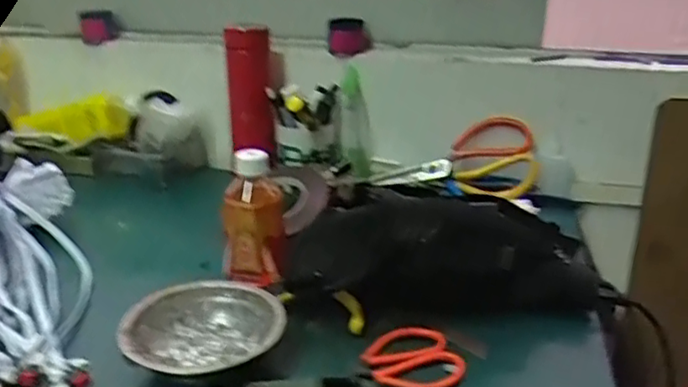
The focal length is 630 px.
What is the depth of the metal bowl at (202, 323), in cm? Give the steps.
Edges: (116, 344), (287, 315)
Actual span parallel to the image plane ≈ 14.5 cm
Span in the image = √((287 − 116)² + (344 − 315)²) = 173 px
Distance from the camera = focal length × actual span / span in the image = 630 × 14.5 / 173 = 52.8 cm
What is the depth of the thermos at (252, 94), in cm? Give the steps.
Edges: (262, 26), (270, 163)
Actual span parallel to the image plane ≈ 18.2 cm
Span in the image = √((270 − 262)² + (163 − 26)²) = 137 px
Distance from the camera = focal length × actual span / span in the image = 630 × 18.2 / 137 = 83.7 cm
